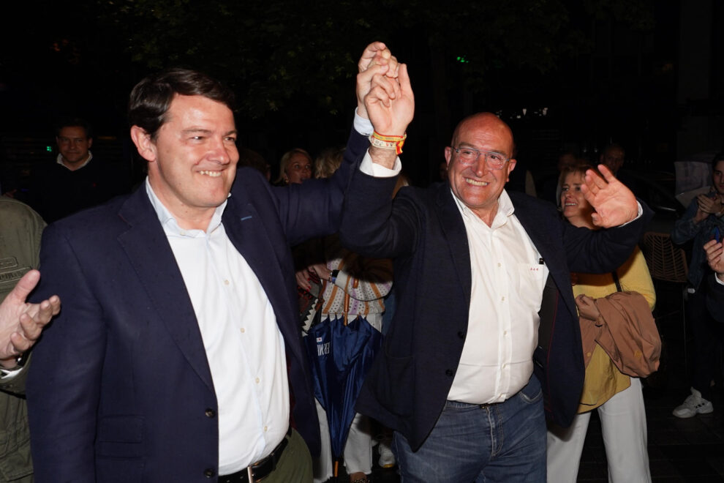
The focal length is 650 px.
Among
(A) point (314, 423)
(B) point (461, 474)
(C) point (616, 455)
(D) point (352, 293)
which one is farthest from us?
(D) point (352, 293)

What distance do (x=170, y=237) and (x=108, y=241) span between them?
0.72 feet

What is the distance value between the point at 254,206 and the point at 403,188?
0.96m

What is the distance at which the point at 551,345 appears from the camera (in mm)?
3246

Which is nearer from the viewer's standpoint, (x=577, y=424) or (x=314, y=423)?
(x=314, y=423)

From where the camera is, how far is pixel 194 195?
2168mm

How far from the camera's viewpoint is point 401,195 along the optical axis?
10.2 ft

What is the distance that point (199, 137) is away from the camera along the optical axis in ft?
7.14

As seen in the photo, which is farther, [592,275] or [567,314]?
[592,275]

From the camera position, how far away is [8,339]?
2.10m

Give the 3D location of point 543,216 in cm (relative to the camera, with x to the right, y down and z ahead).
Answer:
(93, -13, 334)

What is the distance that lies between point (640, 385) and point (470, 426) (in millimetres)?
1566

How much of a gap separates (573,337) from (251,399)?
1723mm

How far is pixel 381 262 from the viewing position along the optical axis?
4727 mm

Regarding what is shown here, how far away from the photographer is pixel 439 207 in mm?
3100

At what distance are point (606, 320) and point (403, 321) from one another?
1.45 metres

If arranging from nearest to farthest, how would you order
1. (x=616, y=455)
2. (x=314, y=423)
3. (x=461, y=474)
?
(x=314, y=423) → (x=461, y=474) → (x=616, y=455)

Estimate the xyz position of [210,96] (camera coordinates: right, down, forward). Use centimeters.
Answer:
(-52, -49, 222)

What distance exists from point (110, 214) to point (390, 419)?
1.64 meters

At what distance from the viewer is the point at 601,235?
3205mm

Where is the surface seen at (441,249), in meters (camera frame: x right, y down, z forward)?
(0.36, 0.04, 2.96)

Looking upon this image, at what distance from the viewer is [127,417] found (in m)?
2.03

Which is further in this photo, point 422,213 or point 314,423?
point 422,213
